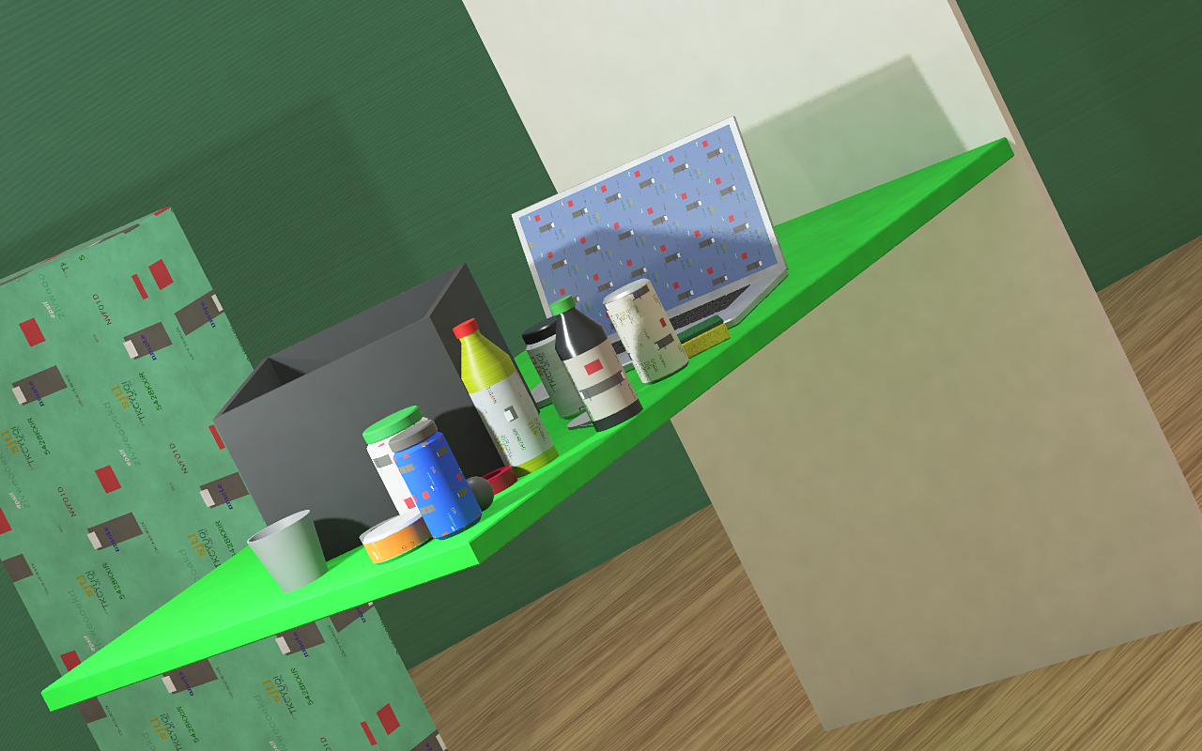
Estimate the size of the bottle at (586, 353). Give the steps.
True size: about 16.8 cm
Opposite edges: (559, 299), (621, 423)
Apparent size = sqrt((621 - 559)^2 + (423 - 299)^2) = 139 px
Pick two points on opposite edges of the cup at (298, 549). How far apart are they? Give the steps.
True size: about 7.1 cm
Opposite edges: (265, 566), (318, 540)
Apparent size = sqrt((318 - 265)^2 + (566 - 540)^2) = 59 px
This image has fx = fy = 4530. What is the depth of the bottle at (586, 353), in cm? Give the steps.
Distance from the camera = focal length * true size / apparent size = 4530 * 16.8 / 139 = 547.5 cm
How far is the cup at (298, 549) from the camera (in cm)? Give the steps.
Distance from the camera = focal length * true size / apparent size = 4530 * 7.1 / 59 = 545.1 cm
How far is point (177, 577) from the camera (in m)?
7.08
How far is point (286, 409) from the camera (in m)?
5.56
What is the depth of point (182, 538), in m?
7.04
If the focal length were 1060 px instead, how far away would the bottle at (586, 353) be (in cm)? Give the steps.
Distance from the camera = focal length * true size / apparent size = 1060 * 16.8 / 139 = 128.1 cm
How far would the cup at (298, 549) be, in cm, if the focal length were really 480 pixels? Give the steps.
Distance from the camera = focal length * true size / apparent size = 480 * 7.1 / 59 = 57.8 cm
